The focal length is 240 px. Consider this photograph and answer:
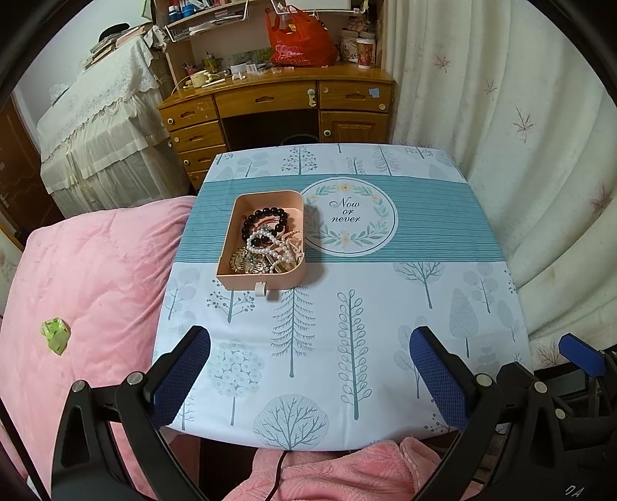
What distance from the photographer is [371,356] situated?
303 millimetres

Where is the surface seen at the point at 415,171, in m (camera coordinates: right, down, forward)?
(0.260, -0.216, 0.499)

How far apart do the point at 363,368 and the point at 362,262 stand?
0.17 meters

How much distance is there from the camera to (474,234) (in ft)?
1.29

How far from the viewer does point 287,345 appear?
32.0 centimetres

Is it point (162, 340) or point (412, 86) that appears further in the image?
point (412, 86)

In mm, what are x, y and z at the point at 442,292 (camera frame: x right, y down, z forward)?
(220, 51, 340)

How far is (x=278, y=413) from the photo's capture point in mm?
270

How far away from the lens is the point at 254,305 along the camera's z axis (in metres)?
0.35

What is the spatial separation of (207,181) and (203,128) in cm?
75.3

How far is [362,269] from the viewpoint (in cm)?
37.4

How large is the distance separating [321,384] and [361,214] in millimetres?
305

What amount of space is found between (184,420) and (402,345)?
34.2cm

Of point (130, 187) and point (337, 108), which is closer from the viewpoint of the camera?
point (337, 108)

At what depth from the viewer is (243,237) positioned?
0.41 metres

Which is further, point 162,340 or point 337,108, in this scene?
point 337,108

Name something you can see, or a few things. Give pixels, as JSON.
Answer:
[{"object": "white pearl strand", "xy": [270, 246]}]

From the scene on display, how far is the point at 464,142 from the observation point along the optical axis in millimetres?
489
